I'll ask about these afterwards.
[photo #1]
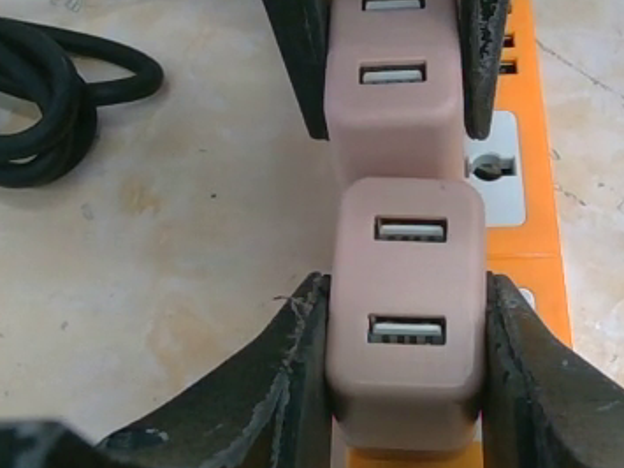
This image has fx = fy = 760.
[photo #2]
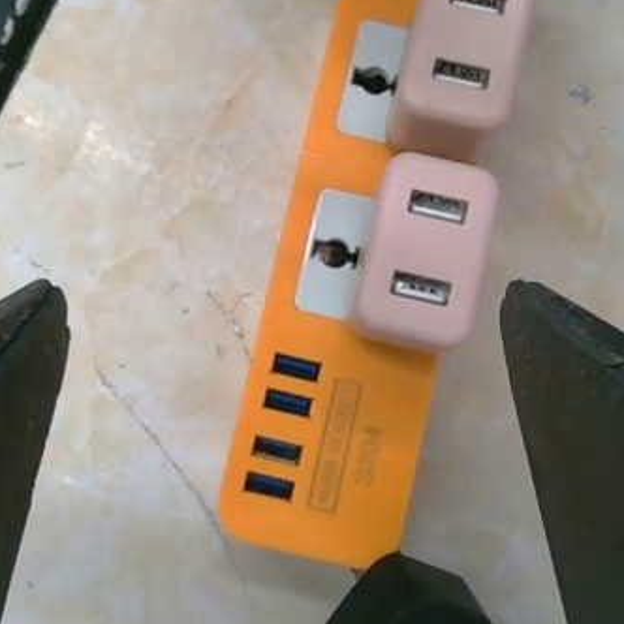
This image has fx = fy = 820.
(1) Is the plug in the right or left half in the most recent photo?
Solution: right
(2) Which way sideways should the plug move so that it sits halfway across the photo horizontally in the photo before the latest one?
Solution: left
